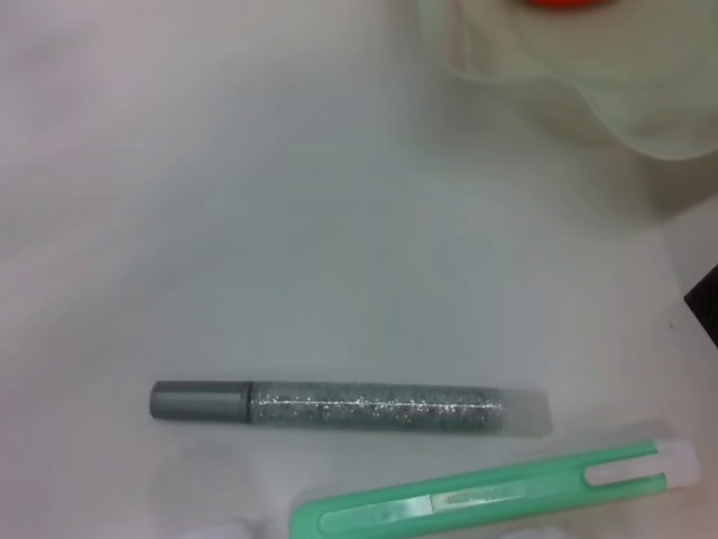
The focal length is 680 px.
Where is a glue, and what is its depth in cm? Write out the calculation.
Pixel: (347, 408)
Edge pixels: (149, 399), (548, 413)
Apparent size = √((548 − 149)² + (413 − 399)²) = 399 px
True size ≈ 13.2 cm
Depth = focal length × true size ÷ apparent size = 680 × 13.2 ÷ 399 = 22.5 cm
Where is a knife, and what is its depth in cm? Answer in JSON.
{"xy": [481, 501], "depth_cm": 21.0}
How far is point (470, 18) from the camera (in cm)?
29.3
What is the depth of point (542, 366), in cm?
23.6
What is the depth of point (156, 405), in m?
0.222
